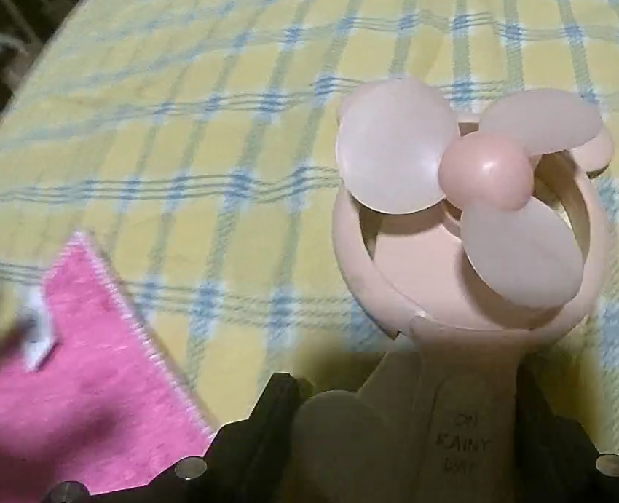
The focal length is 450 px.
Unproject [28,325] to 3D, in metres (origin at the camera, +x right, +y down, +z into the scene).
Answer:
(-0.135, 0.032, 0.180)

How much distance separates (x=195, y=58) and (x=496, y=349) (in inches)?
8.38

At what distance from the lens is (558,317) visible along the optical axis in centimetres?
10.8

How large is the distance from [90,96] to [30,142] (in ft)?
0.19

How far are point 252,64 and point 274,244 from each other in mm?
105

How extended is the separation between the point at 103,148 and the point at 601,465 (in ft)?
0.81

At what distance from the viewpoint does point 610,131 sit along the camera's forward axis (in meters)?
0.14

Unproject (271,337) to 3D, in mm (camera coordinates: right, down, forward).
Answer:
(-13, 27, 142)

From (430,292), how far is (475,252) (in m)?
0.02

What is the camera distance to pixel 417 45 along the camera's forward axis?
0.18 metres

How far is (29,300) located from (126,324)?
0.239 ft

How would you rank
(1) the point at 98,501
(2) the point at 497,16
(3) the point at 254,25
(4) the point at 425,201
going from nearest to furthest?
(1) the point at 98,501 → (4) the point at 425,201 → (2) the point at 497,16 → (3) the point at 254,25

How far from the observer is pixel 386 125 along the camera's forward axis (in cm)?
11.9

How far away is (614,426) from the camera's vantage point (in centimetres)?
9.7

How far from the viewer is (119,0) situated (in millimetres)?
321

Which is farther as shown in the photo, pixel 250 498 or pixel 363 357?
pixel 363 357

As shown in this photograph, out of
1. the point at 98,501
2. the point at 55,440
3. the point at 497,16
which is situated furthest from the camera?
the point at 497,16

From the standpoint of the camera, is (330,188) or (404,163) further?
(330,188)

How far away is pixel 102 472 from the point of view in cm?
13.7

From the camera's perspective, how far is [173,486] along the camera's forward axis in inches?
2.94

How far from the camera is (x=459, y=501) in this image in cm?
7.5

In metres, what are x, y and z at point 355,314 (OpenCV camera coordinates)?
(0.014, 0.019, 0.136)

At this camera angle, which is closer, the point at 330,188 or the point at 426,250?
the point at 426,250
